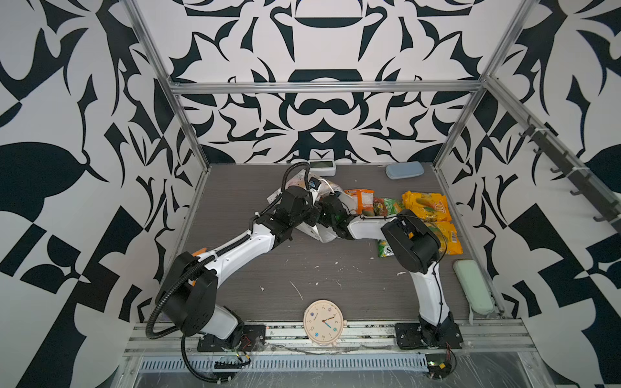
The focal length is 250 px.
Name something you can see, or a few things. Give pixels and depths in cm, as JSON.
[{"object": "blue-grey glasses case", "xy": [394, 171], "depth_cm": 117.5}, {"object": "white digital clock", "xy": [326, 167], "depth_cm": 125.3}, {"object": "aluminium base rail", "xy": [487, 345], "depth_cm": 73.8}, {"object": "pale green glasses case", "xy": [478, 292], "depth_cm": 81.3}]
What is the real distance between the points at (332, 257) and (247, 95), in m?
0.730
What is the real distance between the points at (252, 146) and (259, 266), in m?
0.583
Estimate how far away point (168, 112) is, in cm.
100.0
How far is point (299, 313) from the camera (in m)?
0.798
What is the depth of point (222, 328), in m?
0.607
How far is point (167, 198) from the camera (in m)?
0.967
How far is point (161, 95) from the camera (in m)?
0.948
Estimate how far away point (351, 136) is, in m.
1.165
